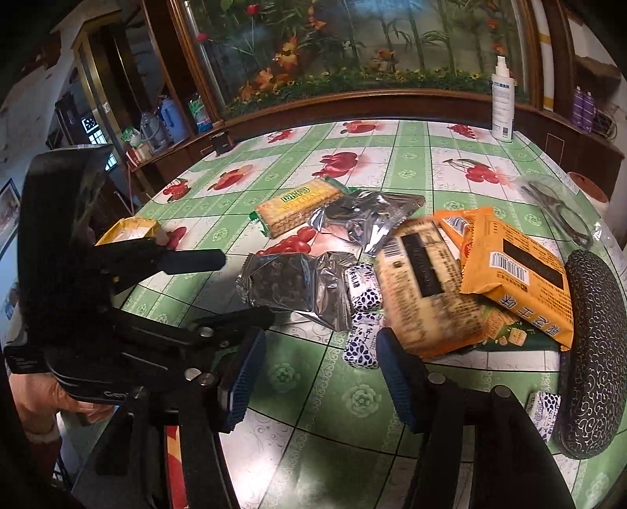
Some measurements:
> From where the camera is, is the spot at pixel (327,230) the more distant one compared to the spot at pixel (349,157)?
no
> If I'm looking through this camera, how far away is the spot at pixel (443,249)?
15.2 cm
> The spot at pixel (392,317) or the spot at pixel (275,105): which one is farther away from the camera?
the spot at pixel (275,105)
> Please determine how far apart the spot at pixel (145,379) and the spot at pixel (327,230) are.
18.9 cm
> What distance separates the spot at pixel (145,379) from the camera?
7.3 cm
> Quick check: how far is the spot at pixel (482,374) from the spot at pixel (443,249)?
8.8 cm
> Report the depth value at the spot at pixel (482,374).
11.1 cm
